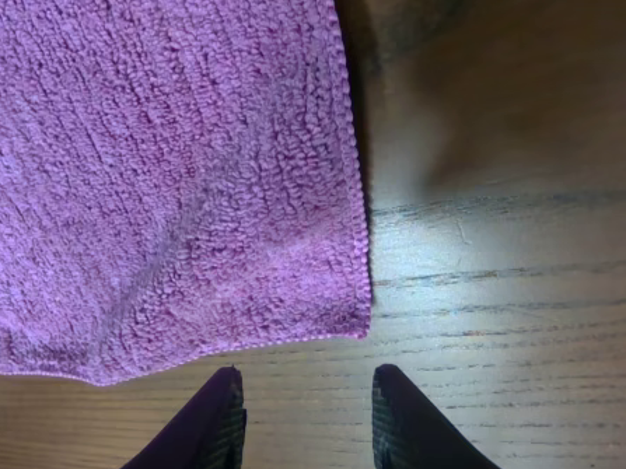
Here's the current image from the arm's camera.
the depth at point [265, 97]? Roughly is fine. Say it as you would aloud. Four inches.
the depth at point [395, 84]? Roughly is fine. Say it as you would aloud. Four inches.
the depth at point [150, 424]? Roughly is fine. Say it as you would aloud. Eight inches.
the depth at point [52, 409]? Roughly is fine. Say it as you would aloud. Nine inches.
the depth at point [234, 314]? Roughly is fine. Say it as you would aloud. Six inches.
the depth at point [259, 77]? Roughly is fine. Say it as you would aloud. Four inches.
Tell me the distance from the viewpoint to point [318, 451]. Roughly is fine. Say it as you would aloud. Seven inches.
Point [395, 84] to point [150, 424], how far? Roughly is fine. Say it as you would aloud. Seven inches.
